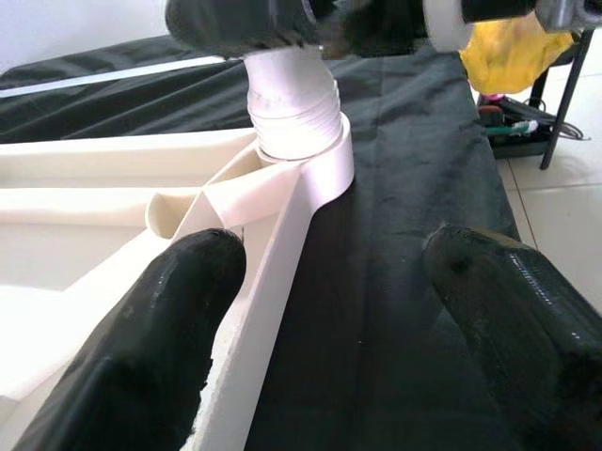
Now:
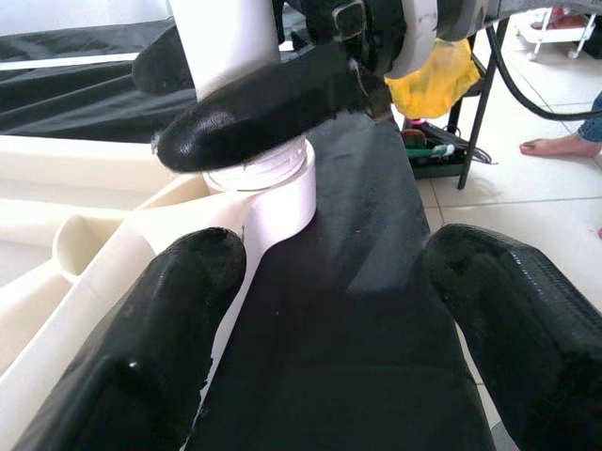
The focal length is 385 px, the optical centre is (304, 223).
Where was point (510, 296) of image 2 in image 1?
on the gripper
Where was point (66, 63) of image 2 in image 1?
[145, 72]
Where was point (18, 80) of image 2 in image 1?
[107, 92]
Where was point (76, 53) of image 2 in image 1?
[154, 60]
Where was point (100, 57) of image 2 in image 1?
[175, 64]
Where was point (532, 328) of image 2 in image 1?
on the gripper
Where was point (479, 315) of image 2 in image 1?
on the gripper
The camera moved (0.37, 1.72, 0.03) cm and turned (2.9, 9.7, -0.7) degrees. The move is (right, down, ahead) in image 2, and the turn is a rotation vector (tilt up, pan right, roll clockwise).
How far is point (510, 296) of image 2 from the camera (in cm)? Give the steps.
Same point in image 1: it moves with the camera, so can't triangulate
Estimated depth ≈ 6.7 cm
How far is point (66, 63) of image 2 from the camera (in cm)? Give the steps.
Same point in image 1: (145, 72)
Lens distortion: small
Corrected for the turn = (145, 72) rotated by (-2.9, -9.7, 0.7) degrees = (68, 79)
Parallax in y = 79 - 63 = 16 px
Pixels from centre = 79 - 223 = -144 px
Depth = (focal length * move down - pixels from centre * move ahead) / parallax = (385 * 1.72 - (-144) * 0.03) / 16 = (662.2 - (-4.32)) / 16 = 666.52 / 16 = 41.7 cm
